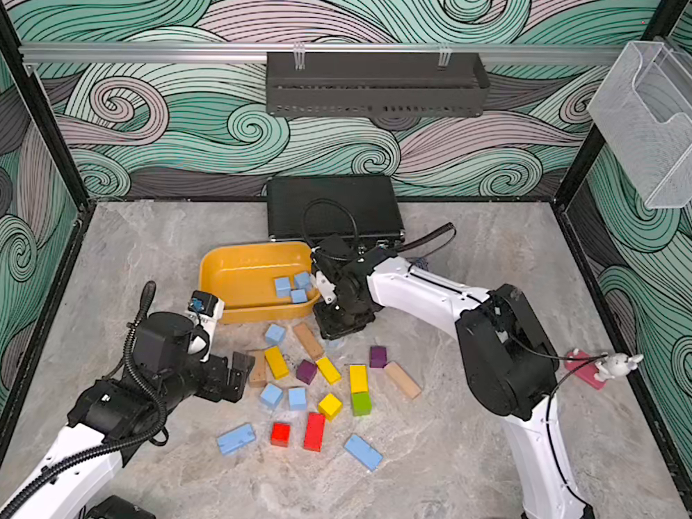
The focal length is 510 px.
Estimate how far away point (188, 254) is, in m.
1.128
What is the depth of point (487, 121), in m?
1.114
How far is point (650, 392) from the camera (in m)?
0.971
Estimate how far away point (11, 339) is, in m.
0.989
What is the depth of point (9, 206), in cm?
98.1
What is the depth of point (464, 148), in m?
1.178
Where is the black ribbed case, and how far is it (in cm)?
(336, 213), 94.9 cm
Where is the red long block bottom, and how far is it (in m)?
(315, 428), 0.879 m
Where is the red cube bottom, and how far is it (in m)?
(279, 432), 0.847 m
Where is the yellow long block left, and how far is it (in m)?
(277, 364), 0.952 m
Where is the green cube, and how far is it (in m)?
(361, 403), 0.903 m
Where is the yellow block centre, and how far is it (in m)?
(325, 365), 0.950 m
